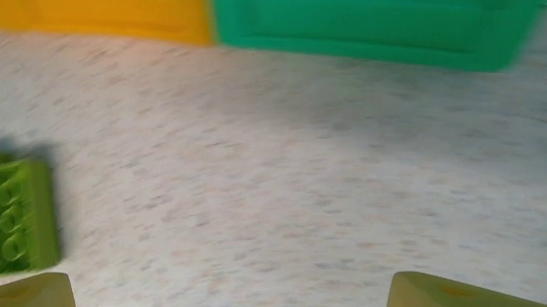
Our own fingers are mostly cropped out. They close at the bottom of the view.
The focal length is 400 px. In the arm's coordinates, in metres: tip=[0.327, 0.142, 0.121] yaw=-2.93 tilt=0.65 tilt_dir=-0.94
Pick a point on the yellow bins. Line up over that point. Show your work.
Yellow bins: at (100, 4)
Where the gripper would land: (295, 239)
Error right in the image ≈ -0.086 m
Error up in the image ≈ 0.117 m
Image right, in the arm's axes = (cos(yaw), sin(yaw)) = (cos(-2.93), sin(-2.93)) = (-0.978, -0.210)
Image up, in the arm's axes = (-sin(yaw), cos(yaw)) = (0.210, -0.978)
Move = error right × image right + error up × image up = -0.086 × (-0.978, -0.210) + 0.117 × (0.210, -0.978) = (0.109, -0.096) m
Target = tip + move = (0.327, 0.142) + (0.109, -0.096) = (0.436, 0.046) m
Distance to move = √(0.109² + (-0.096)²) = 0.145 m
Lined up before the move (within 0.02 m)? 0.145 ≥ 0.02, so no
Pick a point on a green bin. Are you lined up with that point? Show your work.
Green bin: at (354, 24)
Where the gripper would land: (295, 239)
Error right in the image ≈ 0.032 m
Error up in the image ≈ 0.089 m
Image right, in the arm's axes = (cos(yaw), sin(yaw)) = (cos(-2.93), sin(-2.93)) = (-0.978, -0.210)
Image up, in the arm's axes = (-sin(yaw), cos(yaw)) = (0.210, -0.978)
Move = error right × image right + error up × image up = 0.032 × (-0.978, -0.210) + 0.089 × (0.210, -0.978) = (-0.013, -0.094) m
Target = tip + move = (0.327, 0.142) + (-0.013, -0.094) = (0.314, 0.048) m
Distance to move = √((-0.013)² + (-0.094)²) = 0.095 m
Lined up (within 0.02 m)? 0.095 ≥ 0.02, so no
